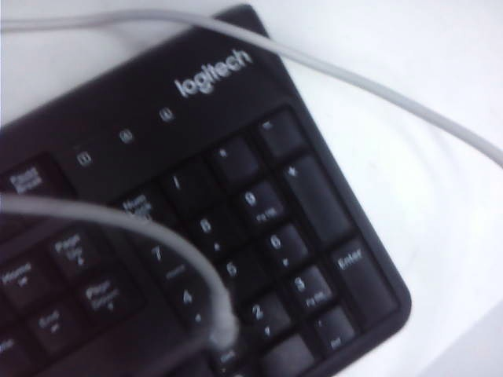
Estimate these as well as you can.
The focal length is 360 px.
**Question:** sideways offset the keyboard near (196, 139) vs gripper
(Unit: cm)
**Answer:** left 1.3cm

**Question:** How far ahead along the tool axis is the keyboard from the TCP? (Unit: cm)
**Answer:** approximately 5.4cm

